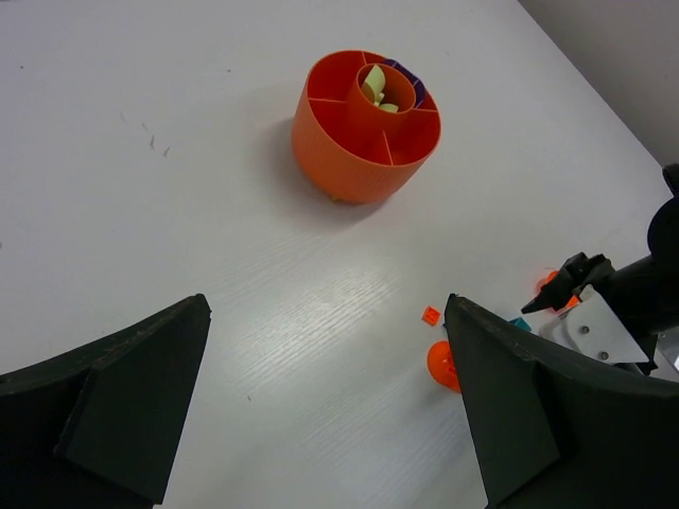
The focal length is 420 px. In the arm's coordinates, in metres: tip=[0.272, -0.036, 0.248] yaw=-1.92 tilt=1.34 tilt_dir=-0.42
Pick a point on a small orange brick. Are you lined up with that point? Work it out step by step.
Small orange brick: at (432, 313)
Going straight down, the gripper lands at: (256, 396)
Gap right in the picture ≈ 0.183 m
Gap up in the picture ≈ 0.092 m
Picture right, in the arm's axes = (cos(yaw), sin(yaw)) = (cos(-1.92), sin(-1.92)) = (-0.342, -0.940)
Picture up, in the arm's axes = (-sin(yaw), cos(yaw)) = (0.940, -0.342)
Move = gap right × picture right + gap up × picture up = 0.183 × (-0.342, -0.940) + 0.092 × (0.940, -0.342) = (0.024, -0.203) m
Target = tip + move = (0.272, -0.036) + (0.024, -0.203) = (0.296, -0.239) m
Distance to move = √(0.024² + (-0.203)²) = 0.204 m
Lined up (within 0.02 m)? 0.204 ≥ 0.02, so no
